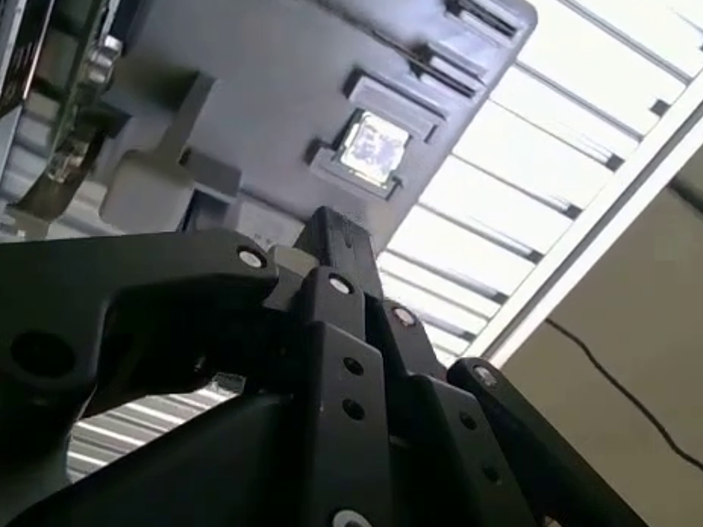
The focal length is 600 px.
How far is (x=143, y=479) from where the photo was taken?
2.56 inches

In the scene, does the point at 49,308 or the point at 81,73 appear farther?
the point at 81,73

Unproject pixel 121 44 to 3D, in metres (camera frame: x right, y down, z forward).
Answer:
(-0.099, -0.094, 0.251)

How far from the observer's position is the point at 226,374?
111 millimetres

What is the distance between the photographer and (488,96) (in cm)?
35.0

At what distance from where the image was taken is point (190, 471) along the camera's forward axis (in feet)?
0.227

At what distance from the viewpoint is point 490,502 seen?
76mm

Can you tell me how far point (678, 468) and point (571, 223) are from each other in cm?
143.5

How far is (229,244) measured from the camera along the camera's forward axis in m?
0.109

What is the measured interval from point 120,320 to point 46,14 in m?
0.278

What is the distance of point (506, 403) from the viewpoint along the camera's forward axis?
0.109m

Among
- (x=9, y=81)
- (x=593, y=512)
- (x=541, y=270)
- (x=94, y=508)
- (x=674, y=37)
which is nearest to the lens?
(x=94, y=508)

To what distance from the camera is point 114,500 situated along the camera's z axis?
61 millimetres

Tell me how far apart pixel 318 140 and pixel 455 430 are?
0.933 feet

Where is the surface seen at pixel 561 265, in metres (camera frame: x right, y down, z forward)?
(0.146, 0.002, 0.427)

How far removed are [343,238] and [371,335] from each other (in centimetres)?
3.5

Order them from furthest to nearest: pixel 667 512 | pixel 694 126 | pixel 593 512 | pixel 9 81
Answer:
pixel 667 512 > pixel 694 126 > pixel 9 81 > pixel 593 512

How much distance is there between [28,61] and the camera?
0.302 meters

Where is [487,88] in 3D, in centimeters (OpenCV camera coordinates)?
(7.7, -10.0, 34.6)

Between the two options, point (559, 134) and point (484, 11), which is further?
point (559, 134)

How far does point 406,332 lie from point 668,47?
12.47 inches

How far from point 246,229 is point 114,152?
0.316 feet

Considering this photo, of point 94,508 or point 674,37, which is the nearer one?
point 94,508
